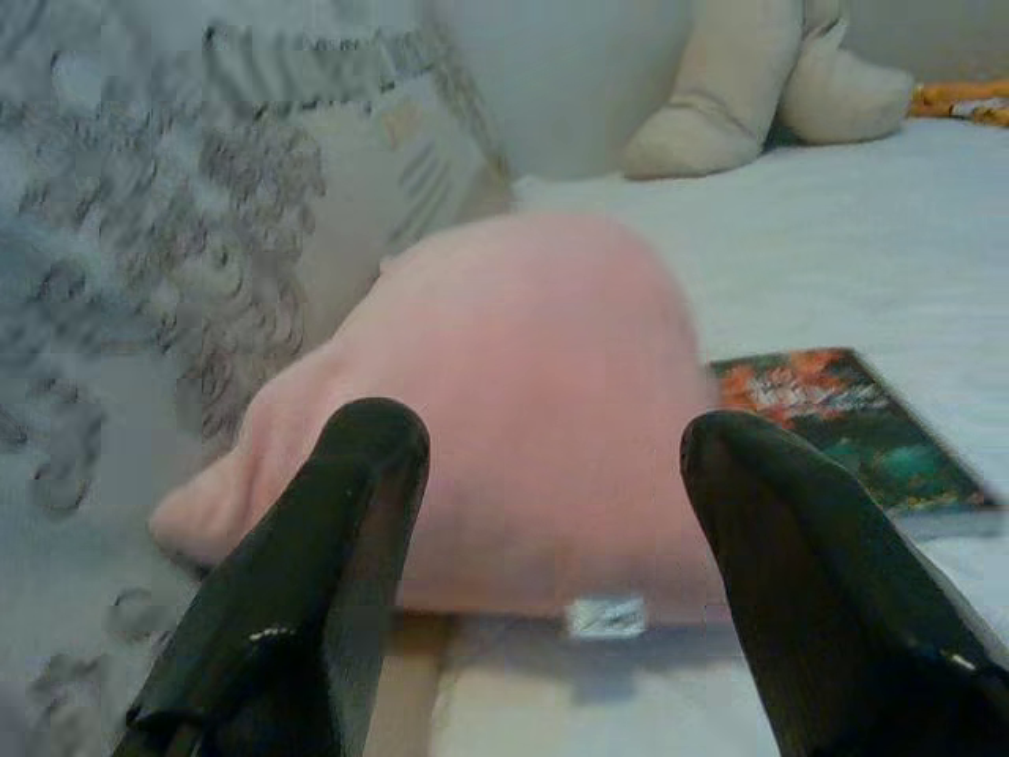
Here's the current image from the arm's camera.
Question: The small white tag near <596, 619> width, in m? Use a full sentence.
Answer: The estimated width of the small white tag near <596, 619> is 0.016 meters.

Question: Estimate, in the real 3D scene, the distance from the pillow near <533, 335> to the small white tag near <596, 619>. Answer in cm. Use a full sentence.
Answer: distance from the pillow near <533, 335> to the small white tag near <596, 619> is roughly 14.0 centimeters

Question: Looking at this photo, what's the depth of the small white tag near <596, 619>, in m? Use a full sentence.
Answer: In camera coordinates, the small white tag near <596, 619> has a depth of 0.244 meters.

